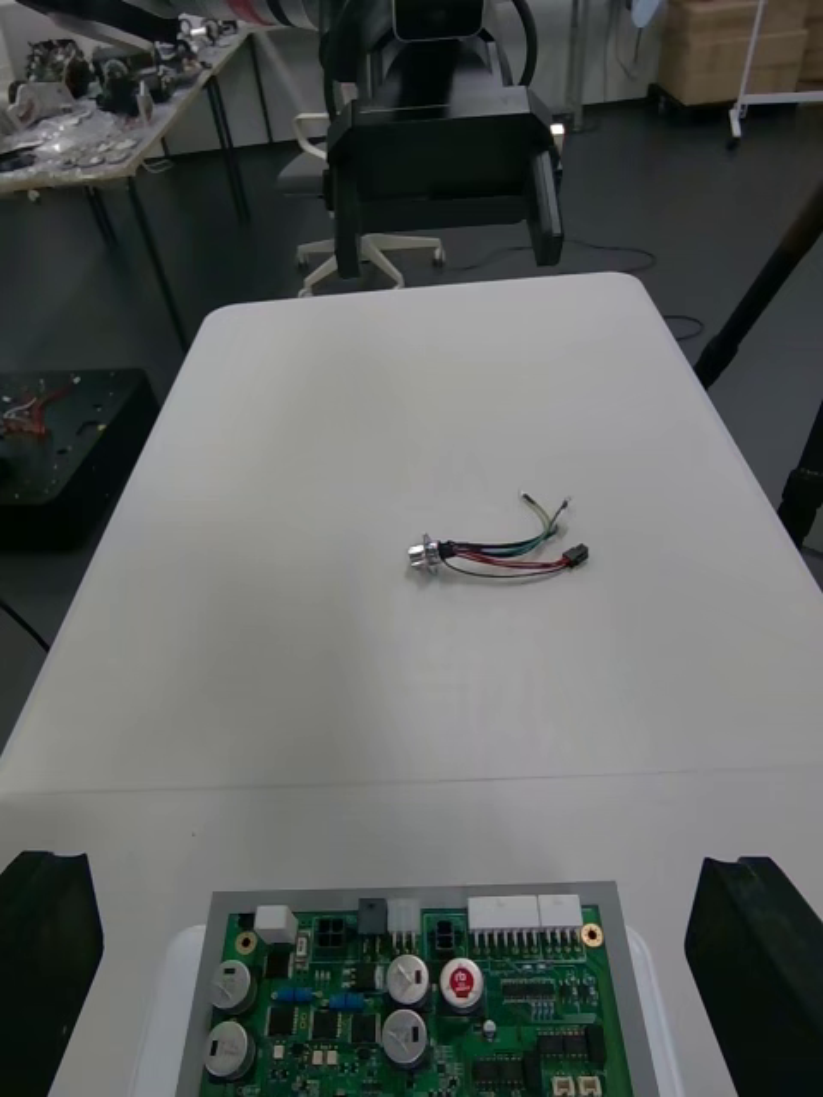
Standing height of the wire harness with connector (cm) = 2.5
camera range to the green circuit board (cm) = 27.4
